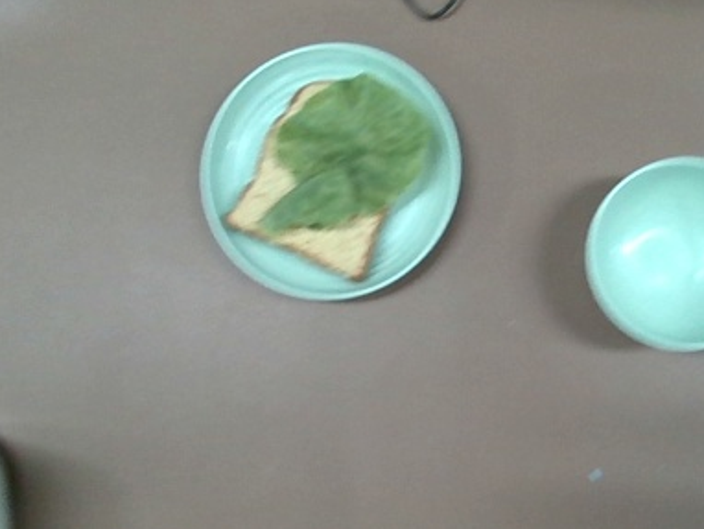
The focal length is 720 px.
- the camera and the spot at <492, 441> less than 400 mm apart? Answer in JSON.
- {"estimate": false}
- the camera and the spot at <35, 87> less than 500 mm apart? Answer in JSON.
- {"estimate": false}
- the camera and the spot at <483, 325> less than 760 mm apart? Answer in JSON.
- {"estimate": true}
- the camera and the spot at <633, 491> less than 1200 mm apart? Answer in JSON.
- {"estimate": true}
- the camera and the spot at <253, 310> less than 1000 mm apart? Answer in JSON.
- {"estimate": true}
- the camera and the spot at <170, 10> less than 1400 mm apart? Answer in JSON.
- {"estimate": true}
